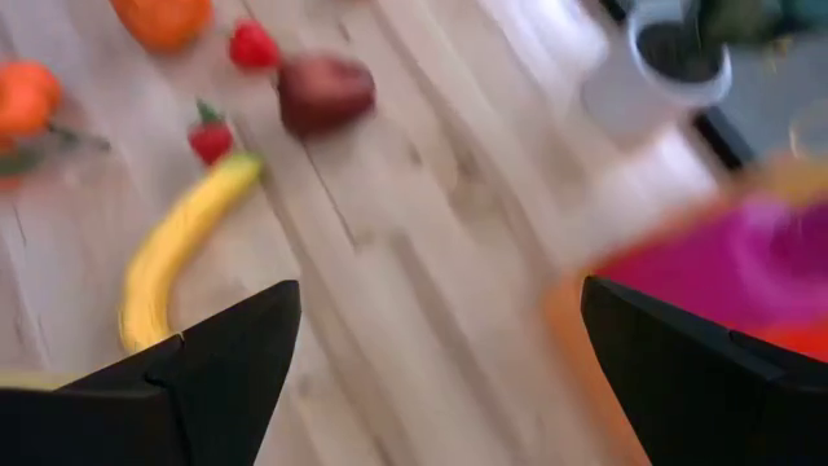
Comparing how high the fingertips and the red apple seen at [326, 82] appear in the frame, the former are lower.
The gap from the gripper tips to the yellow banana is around 0.249 metres.
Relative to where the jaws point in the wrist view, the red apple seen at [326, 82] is 0.049 metres up.
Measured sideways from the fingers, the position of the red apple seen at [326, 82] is 0.074 metres left.
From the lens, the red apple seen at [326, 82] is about 0.314 metres away.
